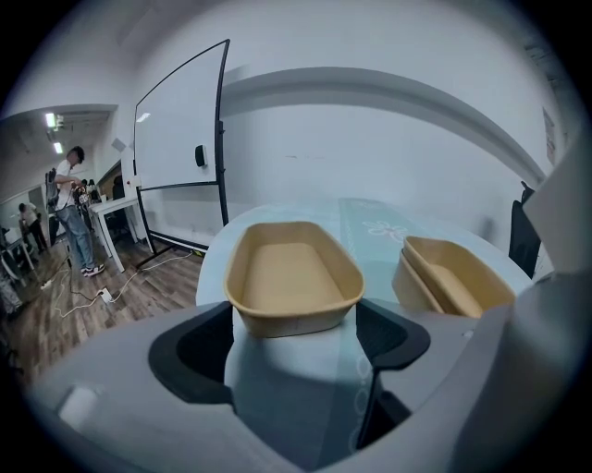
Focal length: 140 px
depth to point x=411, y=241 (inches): 6
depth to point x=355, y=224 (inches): 15
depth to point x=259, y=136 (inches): 33
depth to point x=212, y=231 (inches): 51
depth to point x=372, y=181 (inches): 31
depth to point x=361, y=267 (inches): 8
